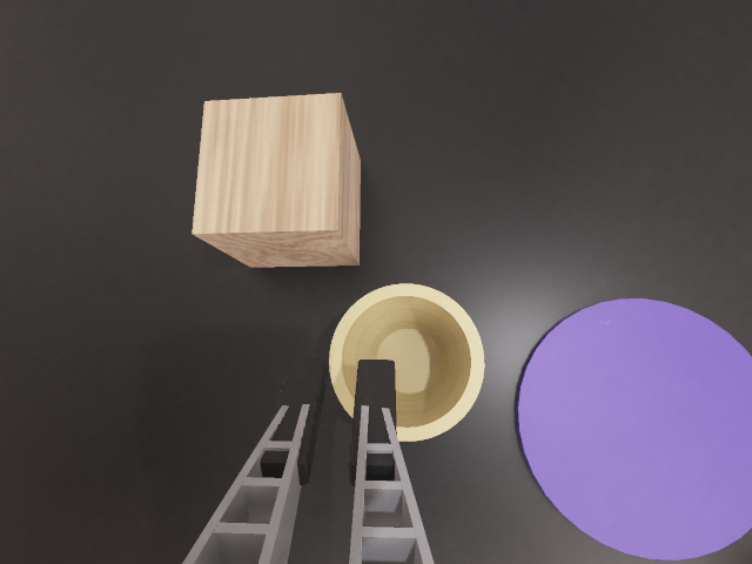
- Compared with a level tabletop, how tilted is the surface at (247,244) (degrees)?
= 90
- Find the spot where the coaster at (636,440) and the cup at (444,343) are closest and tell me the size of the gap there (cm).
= 2.7
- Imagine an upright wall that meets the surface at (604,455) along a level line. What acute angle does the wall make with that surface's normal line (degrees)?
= 0
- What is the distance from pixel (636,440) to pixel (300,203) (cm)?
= 15.3
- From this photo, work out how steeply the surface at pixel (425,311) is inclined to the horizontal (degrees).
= 81
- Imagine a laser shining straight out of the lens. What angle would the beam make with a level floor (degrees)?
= 77
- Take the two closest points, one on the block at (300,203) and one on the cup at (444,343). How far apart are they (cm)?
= 2.3
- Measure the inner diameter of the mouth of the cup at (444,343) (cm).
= 4.2
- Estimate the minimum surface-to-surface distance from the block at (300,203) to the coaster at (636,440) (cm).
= 8.2
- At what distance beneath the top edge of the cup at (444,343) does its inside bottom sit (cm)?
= 4.0
